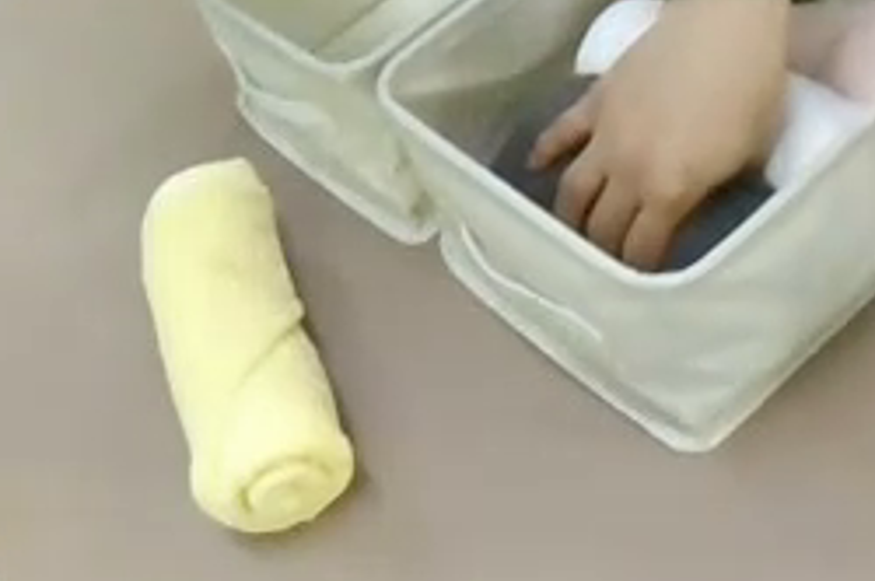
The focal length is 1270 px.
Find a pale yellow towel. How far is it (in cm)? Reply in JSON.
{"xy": [271, 456], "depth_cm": 62.6}
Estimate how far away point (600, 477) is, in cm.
63.1
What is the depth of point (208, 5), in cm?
77.0
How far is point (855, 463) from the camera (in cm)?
58.1
